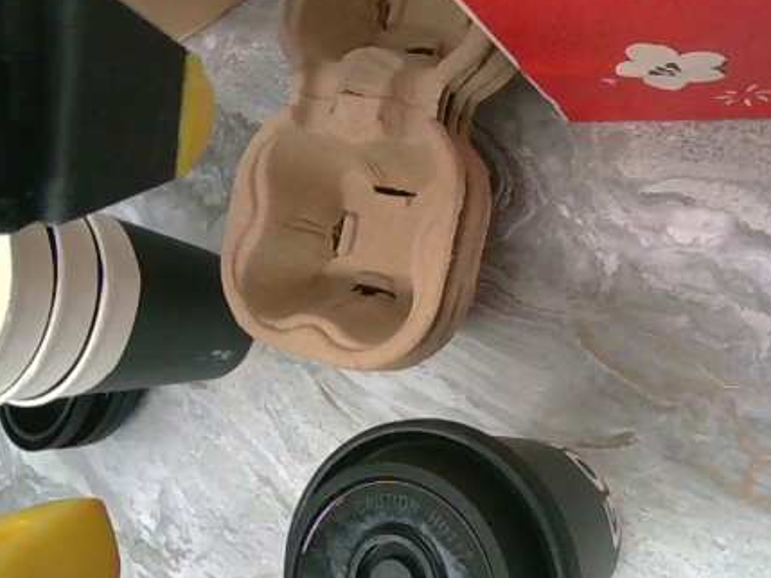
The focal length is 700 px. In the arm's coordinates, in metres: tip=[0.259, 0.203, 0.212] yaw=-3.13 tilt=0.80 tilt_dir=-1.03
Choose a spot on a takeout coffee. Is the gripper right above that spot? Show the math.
Takeout coffee: at (451, 562)
Where the gripper would land: (702, 460)
Gap right in the picture ≈ -0.042 m
Gap up in the picture ≈ -0.019 m
Picture right, in the arm's axes = (cos(yaw), sin(yaw)) = (cos(-3.13), sin(-3.13)) = (-1.000, -0.012)
Picture up, in the arm's axes = (-sin(yaw), cos(yaw)) = (0.012, -1.000)
Move = gap right × picture right + gap up × picture up = -0.042 × (-1.000, -0.012) + (-0.019) × (0.012, -1.000) = (0.042, 0.020) m
Target = tip + move = (0.259, 0.203) + (0.042, 0.020) = (0.301, 0.223) m
Length of the move = √(0.042² + 0.020²) = 0.047 m
Lined up (within 0.02 m)? 0.047 ≥ 0.02, so no
